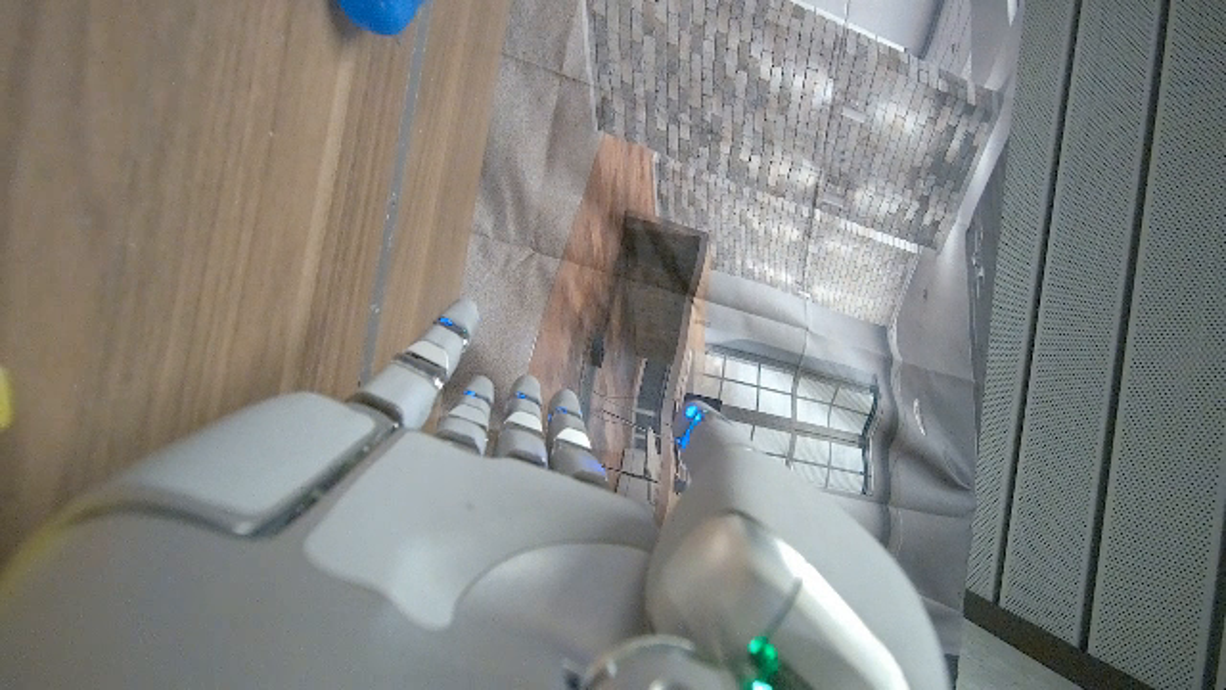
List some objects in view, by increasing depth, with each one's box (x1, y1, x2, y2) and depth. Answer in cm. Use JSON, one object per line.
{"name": "window", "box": [693, 351, 877, 493], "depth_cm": 62.5}
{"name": "gray perforated panel", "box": [1000, 0, 1161, 646], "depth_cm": 112.9}
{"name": "gray perforated panel", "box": [967, 0, 1077, 600], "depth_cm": 129.5}

